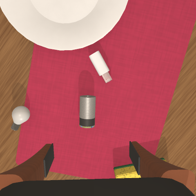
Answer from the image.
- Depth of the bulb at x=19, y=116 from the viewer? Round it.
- about 24 centimeters
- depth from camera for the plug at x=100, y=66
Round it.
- about 25 centimeters
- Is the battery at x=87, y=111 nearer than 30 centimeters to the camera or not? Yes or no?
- yes
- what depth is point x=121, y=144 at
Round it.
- about 29 centimeters
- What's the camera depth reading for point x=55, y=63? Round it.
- about 26 centimeters
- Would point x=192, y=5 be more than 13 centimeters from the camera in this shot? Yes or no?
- yes
